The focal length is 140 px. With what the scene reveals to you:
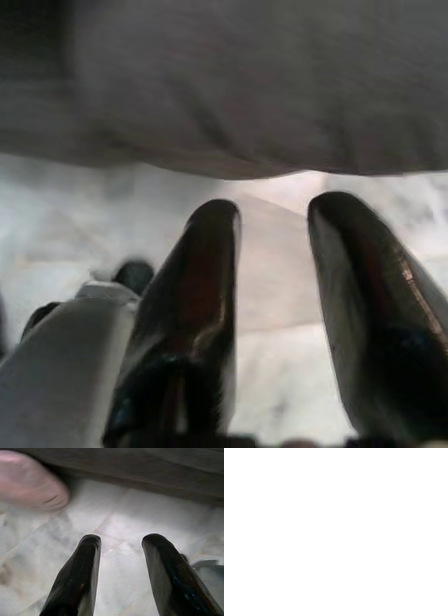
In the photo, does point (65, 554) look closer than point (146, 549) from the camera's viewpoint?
No

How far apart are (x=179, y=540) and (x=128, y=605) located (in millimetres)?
344

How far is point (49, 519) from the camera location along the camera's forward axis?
2.397 ft

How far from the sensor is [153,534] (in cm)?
9.8

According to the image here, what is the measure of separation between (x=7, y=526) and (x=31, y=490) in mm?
466

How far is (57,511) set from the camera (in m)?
0.728

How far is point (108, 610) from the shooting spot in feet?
1.977

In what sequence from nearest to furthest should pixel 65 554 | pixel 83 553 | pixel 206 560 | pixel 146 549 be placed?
pixel 83 553, pixel 146 549, pixel 206 560, pixel 65 554

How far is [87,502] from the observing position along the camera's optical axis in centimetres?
71.3

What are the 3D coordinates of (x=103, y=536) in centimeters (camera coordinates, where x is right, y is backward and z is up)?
(-4.5, -64.9, -1.9)

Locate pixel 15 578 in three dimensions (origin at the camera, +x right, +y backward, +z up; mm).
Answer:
(-533, -767, -254)

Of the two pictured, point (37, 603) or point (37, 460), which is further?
point (37, 603)

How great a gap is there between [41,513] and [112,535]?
409 millimetres

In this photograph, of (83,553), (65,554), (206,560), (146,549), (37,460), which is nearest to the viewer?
(83,553)

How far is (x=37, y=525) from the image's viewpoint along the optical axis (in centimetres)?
75.0

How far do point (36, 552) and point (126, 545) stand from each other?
472 millimetres

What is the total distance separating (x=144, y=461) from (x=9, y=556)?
2.782ft

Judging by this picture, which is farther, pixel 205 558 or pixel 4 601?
pixel 4 601

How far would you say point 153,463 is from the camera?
0.309 meters

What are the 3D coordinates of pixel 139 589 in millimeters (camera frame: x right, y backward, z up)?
(111, -585, -241)

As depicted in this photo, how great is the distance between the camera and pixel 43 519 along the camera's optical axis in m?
0.743

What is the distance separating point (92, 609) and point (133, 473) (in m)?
0.358

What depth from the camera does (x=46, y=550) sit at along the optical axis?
2.342 ft
